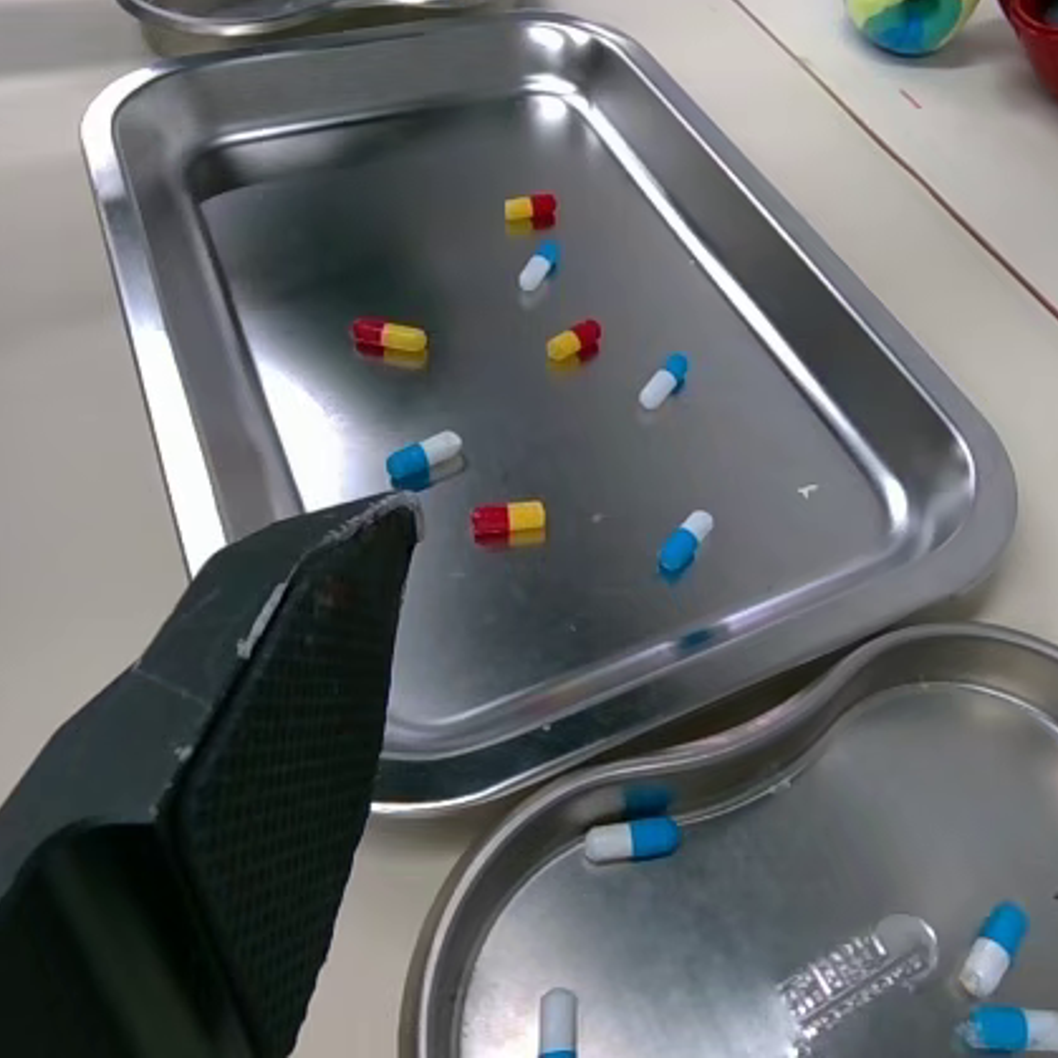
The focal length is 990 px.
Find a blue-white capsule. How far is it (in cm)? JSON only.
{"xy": [647, 837], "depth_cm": 20.8}
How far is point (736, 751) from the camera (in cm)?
21.0
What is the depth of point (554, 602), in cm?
25.3
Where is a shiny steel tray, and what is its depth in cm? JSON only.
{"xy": [294, 193], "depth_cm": 35.1}
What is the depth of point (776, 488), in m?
0.28
